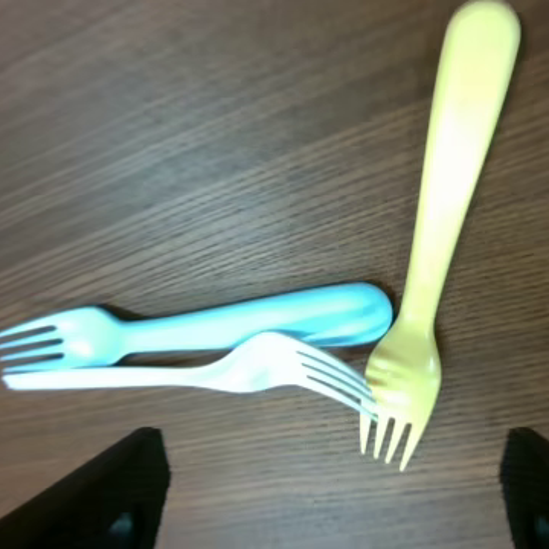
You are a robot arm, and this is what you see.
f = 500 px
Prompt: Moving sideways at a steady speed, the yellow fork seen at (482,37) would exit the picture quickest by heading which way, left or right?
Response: right

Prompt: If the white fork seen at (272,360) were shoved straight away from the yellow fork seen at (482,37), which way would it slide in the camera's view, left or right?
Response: left

